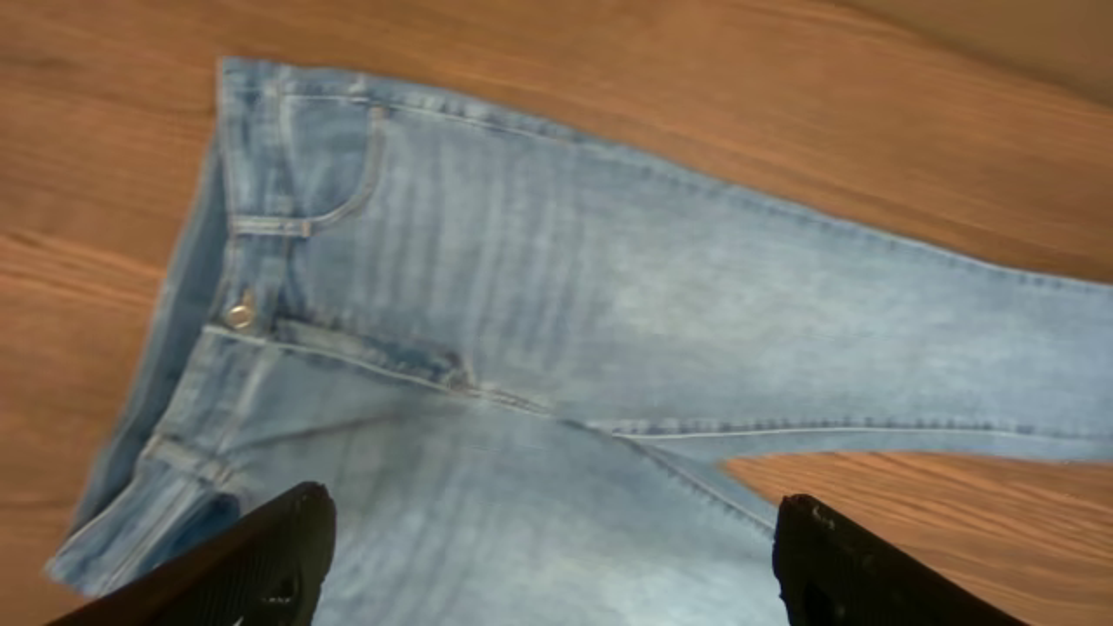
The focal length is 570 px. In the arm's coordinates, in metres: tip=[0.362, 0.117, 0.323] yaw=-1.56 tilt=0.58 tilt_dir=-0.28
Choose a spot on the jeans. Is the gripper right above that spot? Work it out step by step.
Jeans: at (496, 320)
Where the gripper would land: (473, 401)
Error right in the picture ≈ 0.015 m
Error up in the picture ≈ 0.060 m
Picture right, in the arm's axes = (cos(yaw), sin(yaw)) = (cos(-1.56), sin(-1.56)) = (0.011, -1.000)
Picture up, in the arm's axes = (-sin(yaw), cos(yaw)) = (1.000, 0.011)
Move = error right · picture right + error up · picture up = 0.015 · (0.011, -1.000) + 0.060 · (1.000, 0.011) = (0.060, -0.014) m
New position = tip + move = (0.362, 0.117) + (0.060, -0.014) = (0.422, 0.103) m
Distance to move = √(0.060² + (-0.014)²) = 0.062 m
Lined up (within 0.02 m)? 0.062 ≥ 0.02, so no
